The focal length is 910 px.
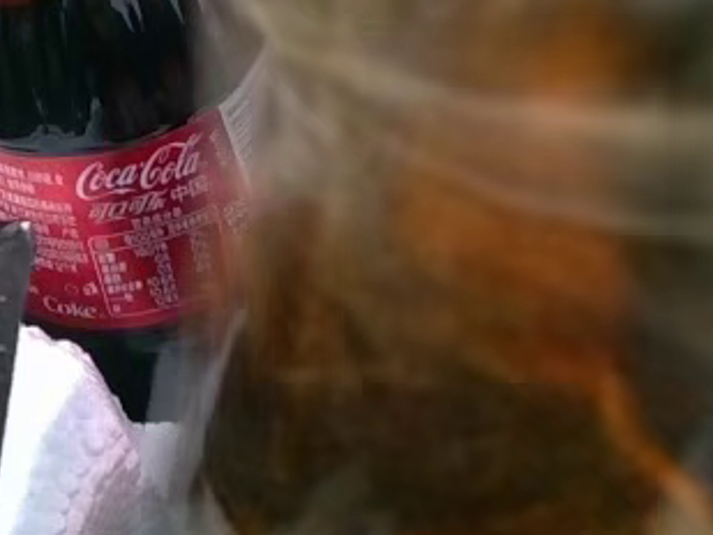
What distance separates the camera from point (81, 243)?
0.126m

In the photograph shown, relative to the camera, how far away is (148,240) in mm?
128

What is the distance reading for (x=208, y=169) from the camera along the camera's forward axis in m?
0.127

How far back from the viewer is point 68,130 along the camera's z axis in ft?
0.385

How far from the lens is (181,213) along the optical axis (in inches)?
5.03

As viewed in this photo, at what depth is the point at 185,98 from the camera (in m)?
0.120

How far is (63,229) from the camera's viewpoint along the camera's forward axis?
125 mm

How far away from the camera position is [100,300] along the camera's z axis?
0.131 meters
